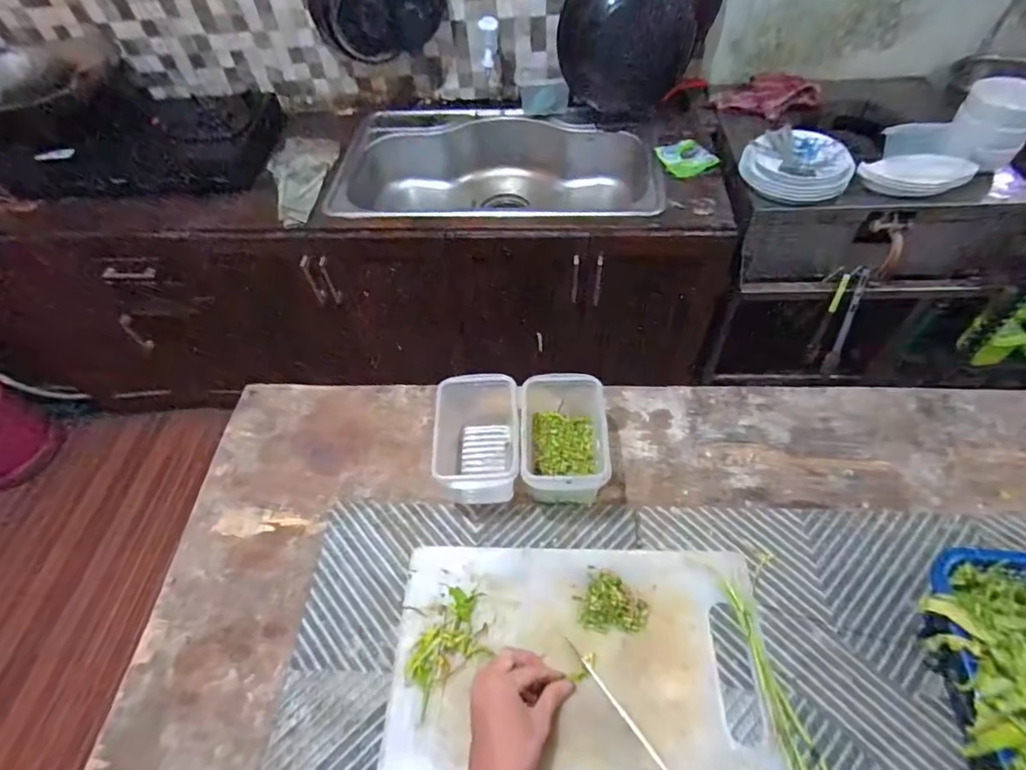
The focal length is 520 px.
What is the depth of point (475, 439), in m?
0.65
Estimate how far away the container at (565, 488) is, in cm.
68.3
